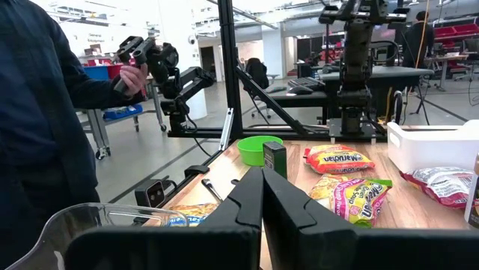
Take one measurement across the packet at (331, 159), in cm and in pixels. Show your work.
Actual span: about 13.4 cm
Endpoints: (306, 159), (368, 159)
Apparent span = 368 - 306 = 62 px
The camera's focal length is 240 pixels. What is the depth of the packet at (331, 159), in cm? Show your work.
Distance = focal length * actual span / apparent span = 240 * 13.4 / 62 = 51.9 cm
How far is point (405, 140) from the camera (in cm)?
48.0
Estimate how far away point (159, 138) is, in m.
3.875
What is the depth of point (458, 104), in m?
3.946
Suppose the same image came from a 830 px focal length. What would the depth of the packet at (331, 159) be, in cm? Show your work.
Distance = focal length * actual span / apparent span = 830 * 13.4 / 62 = 179.4 cm
